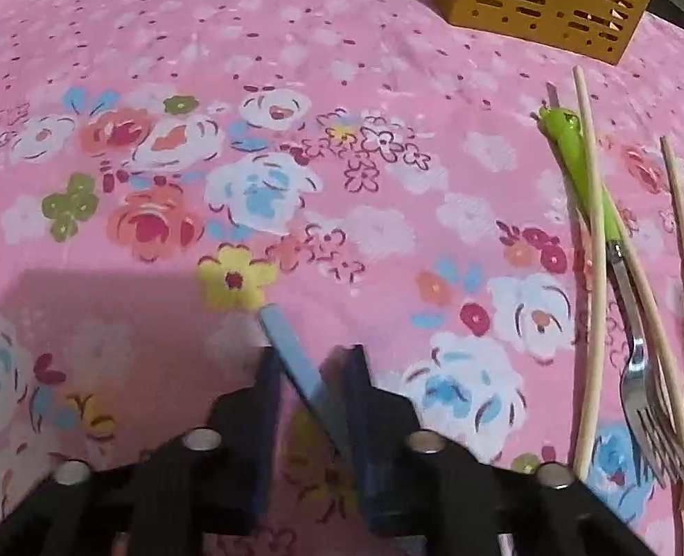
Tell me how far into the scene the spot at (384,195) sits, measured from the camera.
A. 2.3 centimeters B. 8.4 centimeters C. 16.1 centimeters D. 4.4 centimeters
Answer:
C.
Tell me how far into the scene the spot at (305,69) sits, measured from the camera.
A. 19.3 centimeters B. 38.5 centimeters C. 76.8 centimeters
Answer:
A.
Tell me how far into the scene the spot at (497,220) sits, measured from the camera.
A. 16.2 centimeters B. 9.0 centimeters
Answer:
A.
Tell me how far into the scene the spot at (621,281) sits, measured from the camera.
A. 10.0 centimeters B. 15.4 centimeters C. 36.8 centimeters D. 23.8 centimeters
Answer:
B.
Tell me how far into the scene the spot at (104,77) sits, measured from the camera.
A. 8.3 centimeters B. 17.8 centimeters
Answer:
B.
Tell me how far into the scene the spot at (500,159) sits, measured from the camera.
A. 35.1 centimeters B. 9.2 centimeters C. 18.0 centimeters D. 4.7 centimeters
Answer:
C.
